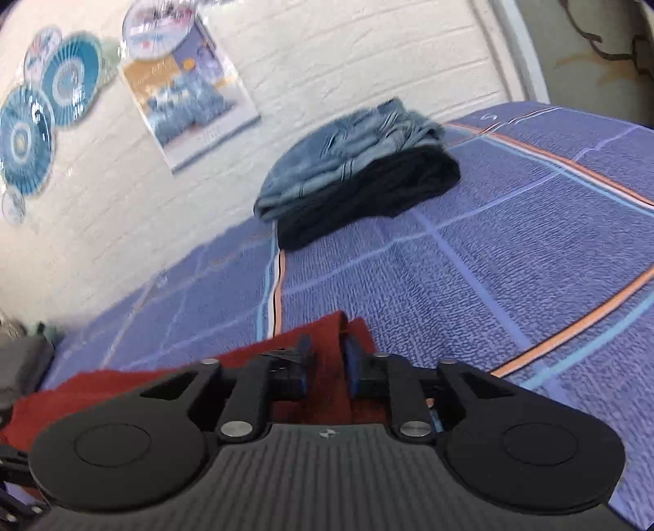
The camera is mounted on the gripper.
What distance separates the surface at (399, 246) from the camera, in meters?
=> 0.24 m.
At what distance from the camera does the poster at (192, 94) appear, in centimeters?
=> 43 cm.
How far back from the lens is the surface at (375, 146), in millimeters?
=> 306 mm.
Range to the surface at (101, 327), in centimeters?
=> 54 cm.
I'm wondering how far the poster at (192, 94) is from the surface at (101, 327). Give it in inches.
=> 21 in.
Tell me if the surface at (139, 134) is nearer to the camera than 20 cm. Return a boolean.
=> False
